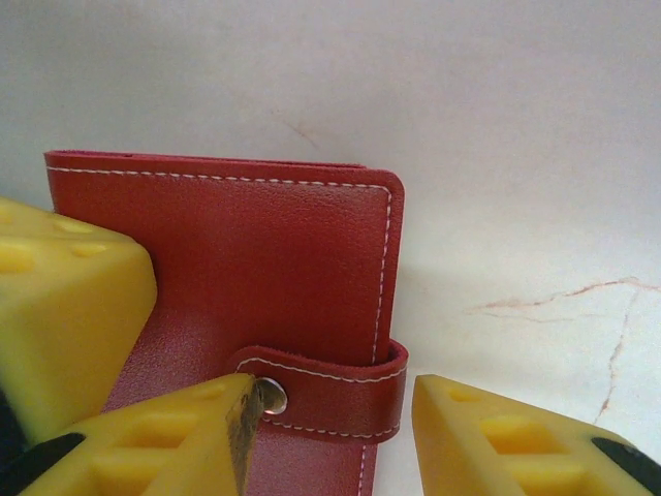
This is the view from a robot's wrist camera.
How far would I have to move to get from pixel (326,307) to pixel (27,69) in a straight line in cm?
=> 8.7 centimetres
Give me the depth of pixel (448,361). (in cm)
=> 10.6 centimetres
What's the depth to pixel (516,439) in cm?
=> 7.2 centimetres
How far does the camera sit from pixel (27,69) in cm?
=> 9.2 centimetres
Please report the distance between the lens and pixel (30,202). (in cm)
=> 10.0 centimetres
